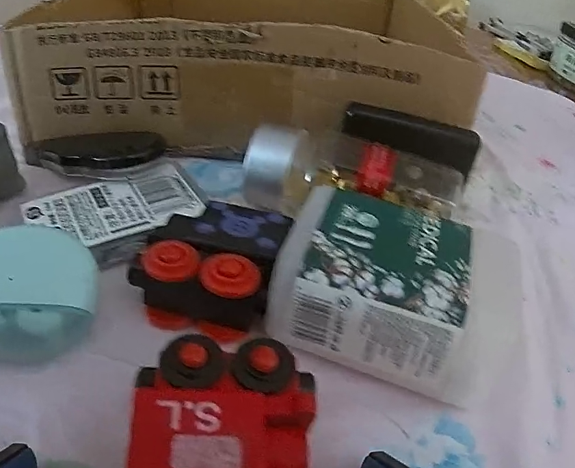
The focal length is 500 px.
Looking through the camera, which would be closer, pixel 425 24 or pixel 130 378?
pixel 130 378

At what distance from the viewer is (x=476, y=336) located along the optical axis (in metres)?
0.149

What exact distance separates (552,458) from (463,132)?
0.495 ft

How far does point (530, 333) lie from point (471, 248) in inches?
2.55

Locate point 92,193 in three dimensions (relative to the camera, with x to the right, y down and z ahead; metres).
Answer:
(-0.089, -0.021, 0.224)

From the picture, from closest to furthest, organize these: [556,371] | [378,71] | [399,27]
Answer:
[556,371], [378,71], [399,27]

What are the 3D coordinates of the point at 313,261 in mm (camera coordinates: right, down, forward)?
(8, 8, 161)

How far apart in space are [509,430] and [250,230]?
0.122 m

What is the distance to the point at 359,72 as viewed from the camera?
24.3 centimetres

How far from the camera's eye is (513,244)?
18.3 centimetres

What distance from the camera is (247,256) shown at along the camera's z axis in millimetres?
178

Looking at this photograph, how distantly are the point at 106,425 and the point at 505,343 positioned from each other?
13.2cm

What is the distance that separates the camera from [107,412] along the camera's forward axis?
150 millimetres

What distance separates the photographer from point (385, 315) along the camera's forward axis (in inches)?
6.02

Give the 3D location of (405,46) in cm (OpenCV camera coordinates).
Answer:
(5.9, -9.2, 23.3)

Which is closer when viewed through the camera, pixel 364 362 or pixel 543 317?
pixel 364 362

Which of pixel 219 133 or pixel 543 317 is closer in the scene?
pixel 543 317

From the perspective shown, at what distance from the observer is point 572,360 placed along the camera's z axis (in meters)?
0.200

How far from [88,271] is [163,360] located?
2.05 inches

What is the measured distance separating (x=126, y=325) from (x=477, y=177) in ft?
0.756

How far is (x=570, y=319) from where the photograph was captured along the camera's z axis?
220 millimetres

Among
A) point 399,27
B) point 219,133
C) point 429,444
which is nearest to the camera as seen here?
point 429,444

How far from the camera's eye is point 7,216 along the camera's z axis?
220 millimetres
